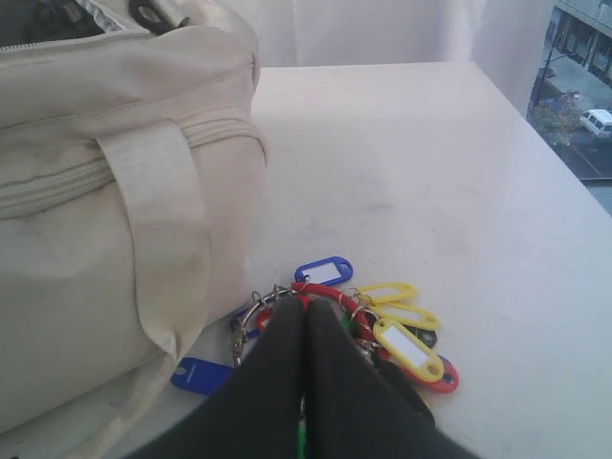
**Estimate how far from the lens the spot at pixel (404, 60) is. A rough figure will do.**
about 78 centimeters

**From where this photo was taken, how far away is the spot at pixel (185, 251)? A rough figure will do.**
about 24 centimeters

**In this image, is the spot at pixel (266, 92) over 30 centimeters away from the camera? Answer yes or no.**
yes

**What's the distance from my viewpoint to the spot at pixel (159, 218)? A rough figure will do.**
about 23 centimeters

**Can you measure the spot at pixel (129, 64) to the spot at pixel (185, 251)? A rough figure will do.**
about 10 centimeters

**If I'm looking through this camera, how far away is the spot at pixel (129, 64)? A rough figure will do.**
about 24 centimeters

